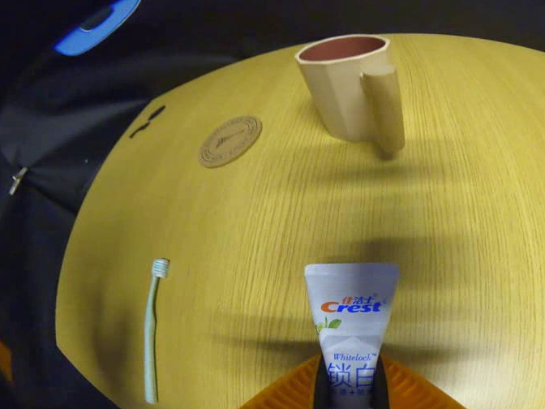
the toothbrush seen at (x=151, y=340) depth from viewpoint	21.5 centimeters
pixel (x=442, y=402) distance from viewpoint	5.7 centimeters
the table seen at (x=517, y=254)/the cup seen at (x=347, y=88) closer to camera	the table
